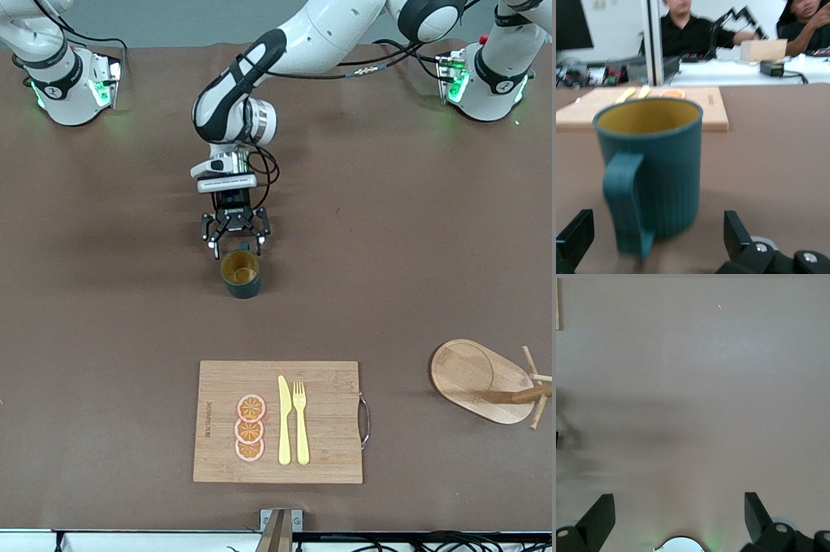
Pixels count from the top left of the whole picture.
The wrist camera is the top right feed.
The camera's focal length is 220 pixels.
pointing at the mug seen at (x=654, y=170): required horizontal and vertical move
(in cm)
left 0.1; up 4.4
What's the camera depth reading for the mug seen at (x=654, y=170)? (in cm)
14.2
